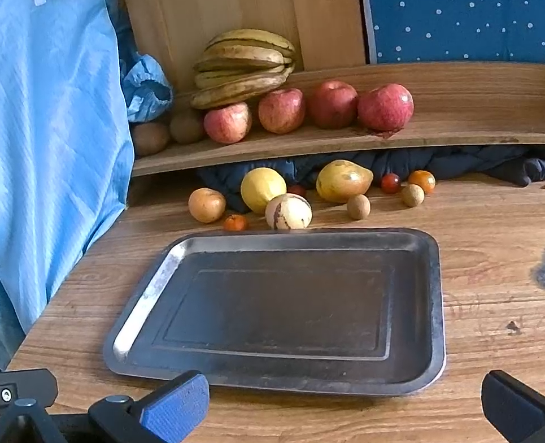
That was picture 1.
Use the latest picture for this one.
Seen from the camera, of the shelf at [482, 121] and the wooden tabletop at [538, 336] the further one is the shelf.
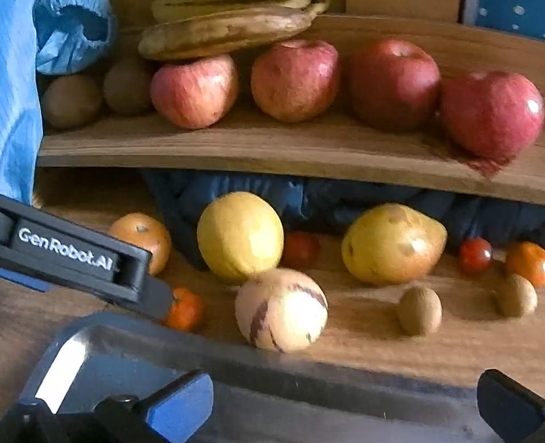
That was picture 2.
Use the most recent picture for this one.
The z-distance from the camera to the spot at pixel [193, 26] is 0.259 metres.
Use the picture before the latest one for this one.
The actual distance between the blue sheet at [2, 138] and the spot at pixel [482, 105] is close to 0.632 metres.
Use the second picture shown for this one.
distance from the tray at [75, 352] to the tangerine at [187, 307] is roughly 0.082 metres
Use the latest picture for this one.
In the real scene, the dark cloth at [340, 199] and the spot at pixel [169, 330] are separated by 0.143 metres, point to point.
